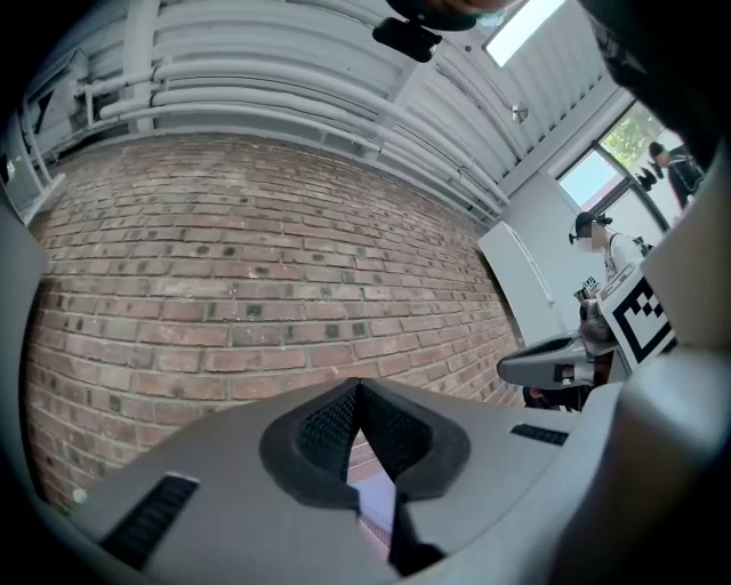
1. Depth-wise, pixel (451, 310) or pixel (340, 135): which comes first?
pixel (451, 310)
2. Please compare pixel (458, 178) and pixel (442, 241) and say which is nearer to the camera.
pixel (442, 241)
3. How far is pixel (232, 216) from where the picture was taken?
about 454 mm
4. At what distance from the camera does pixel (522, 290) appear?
about 918 mm
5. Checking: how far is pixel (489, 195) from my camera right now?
about 1515 mm
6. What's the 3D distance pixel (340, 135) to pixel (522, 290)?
about 1555 mm
